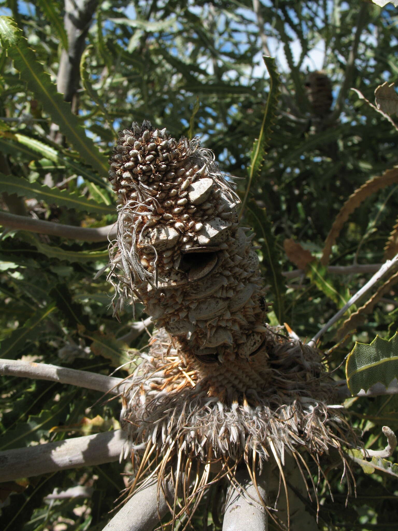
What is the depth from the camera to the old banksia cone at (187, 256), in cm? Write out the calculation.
Edges: (163, 128), (199, 361)
Physical size across the view ~ 9.0 cm
Size in the image = sqrt((199 - 163)**2 + (361 - 128)**2) = 236 px
Focal length ~ 500 px
Depth = focal length * physical size / size in the image = 500 * 9.0 / 236 = 19.1 cm
